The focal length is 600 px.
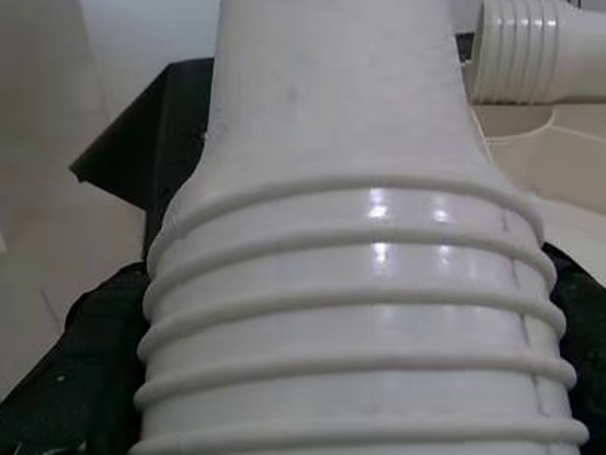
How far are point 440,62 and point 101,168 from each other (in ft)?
1.59

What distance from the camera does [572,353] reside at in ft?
0.23

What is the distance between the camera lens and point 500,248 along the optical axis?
6.5 cm

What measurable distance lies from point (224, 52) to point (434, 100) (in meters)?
0.03

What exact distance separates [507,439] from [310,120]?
1.51 inches

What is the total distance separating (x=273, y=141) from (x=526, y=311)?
0.108 ft

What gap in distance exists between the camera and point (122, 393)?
0.07 meters

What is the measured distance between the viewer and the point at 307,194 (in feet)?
0.21

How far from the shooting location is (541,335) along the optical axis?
0.07 m

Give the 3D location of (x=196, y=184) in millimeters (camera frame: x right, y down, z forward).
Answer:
(-13, -5, 70)

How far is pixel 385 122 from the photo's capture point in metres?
0.07

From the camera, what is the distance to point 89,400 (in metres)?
0.06

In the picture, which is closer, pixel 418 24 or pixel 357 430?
pixel 357 430

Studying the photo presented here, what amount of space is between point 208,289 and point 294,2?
1.61 inches

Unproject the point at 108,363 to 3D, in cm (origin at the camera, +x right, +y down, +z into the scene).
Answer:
(-2.2, 1.5, 6.6)

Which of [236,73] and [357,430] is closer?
[357,430]

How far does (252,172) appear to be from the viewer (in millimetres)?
66

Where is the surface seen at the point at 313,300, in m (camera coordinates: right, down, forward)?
(0.001, 0.007, 0.058)

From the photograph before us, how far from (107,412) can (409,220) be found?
0.04m

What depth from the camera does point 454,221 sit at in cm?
6.3
